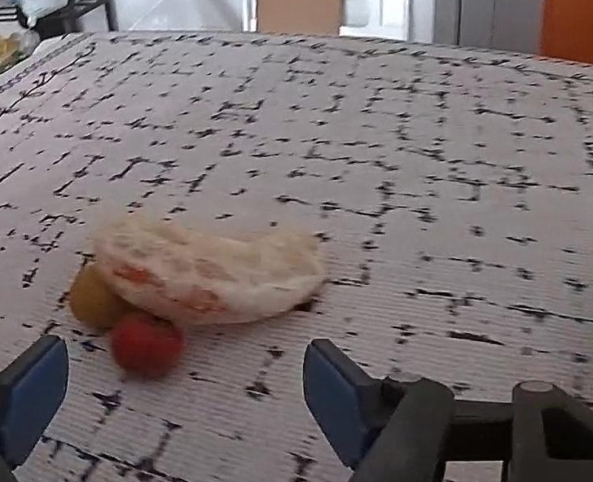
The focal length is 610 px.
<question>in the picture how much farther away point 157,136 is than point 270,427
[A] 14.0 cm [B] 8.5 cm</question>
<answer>A</answer>
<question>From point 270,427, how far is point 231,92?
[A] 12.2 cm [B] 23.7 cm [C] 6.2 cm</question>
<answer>B</answer>
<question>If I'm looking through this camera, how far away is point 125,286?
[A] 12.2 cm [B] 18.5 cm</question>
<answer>B</answer>
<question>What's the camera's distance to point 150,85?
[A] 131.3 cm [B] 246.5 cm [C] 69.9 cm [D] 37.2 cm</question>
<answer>D</answer>
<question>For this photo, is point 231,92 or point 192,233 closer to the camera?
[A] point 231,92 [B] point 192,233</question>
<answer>B</answer>
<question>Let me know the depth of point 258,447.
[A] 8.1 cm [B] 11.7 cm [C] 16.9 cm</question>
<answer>C</answer>
